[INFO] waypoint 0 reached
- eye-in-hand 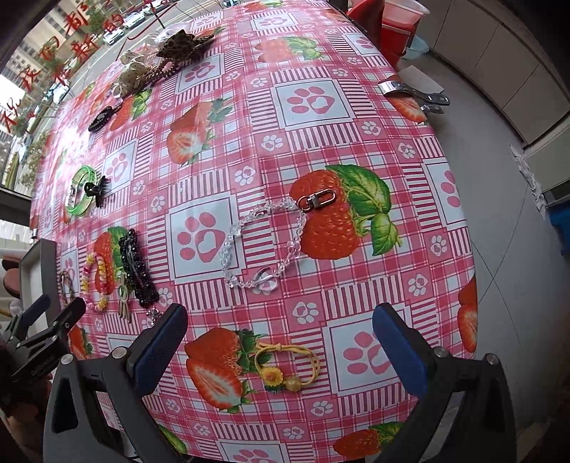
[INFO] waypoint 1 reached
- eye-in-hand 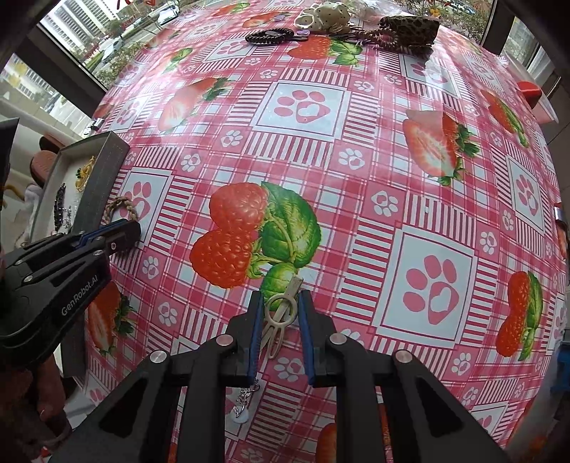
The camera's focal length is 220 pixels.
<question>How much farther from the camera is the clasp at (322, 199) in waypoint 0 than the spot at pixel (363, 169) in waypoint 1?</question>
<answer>3.3cm</answer>
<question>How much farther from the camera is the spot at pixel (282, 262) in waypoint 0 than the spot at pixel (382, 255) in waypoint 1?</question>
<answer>4.4cm</answer>
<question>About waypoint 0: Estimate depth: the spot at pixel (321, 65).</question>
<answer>20.0cm</answer>
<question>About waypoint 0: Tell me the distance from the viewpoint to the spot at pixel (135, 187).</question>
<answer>20.9cm</answer>
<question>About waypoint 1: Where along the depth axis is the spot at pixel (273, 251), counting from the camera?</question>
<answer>14.2cm</answer>
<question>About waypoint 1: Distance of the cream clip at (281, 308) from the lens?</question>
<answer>13.1cm</answer>
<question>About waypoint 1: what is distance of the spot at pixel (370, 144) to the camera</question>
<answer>14.6cm</answer>
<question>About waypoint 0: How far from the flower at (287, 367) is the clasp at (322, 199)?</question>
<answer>14.3cm</answer>
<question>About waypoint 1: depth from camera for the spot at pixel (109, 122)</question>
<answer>23.3cm</answer>
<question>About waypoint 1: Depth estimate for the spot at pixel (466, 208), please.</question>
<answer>12.3cm</answer>
